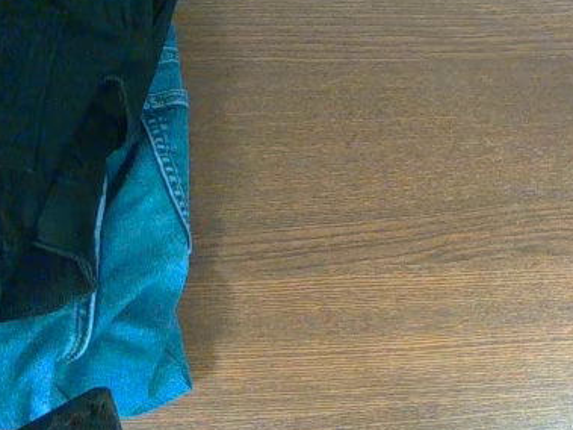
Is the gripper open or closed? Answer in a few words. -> Can't tell from this view.
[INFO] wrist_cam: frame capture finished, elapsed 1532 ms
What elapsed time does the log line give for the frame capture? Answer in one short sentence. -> The frame capture took 1532 ms.
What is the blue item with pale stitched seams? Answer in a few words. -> A piece of denim clothing
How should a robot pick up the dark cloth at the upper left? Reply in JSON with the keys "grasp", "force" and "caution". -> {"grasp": "pinch a loose fold or edge of the dark cloth", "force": "gentle but firm", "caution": "lift slowly so the fabric underneath is not dragged along"}
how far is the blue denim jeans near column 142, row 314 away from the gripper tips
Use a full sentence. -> The distance from the fingertips to the blue denim jeans near column 142, row 314 is 245 millimeters.
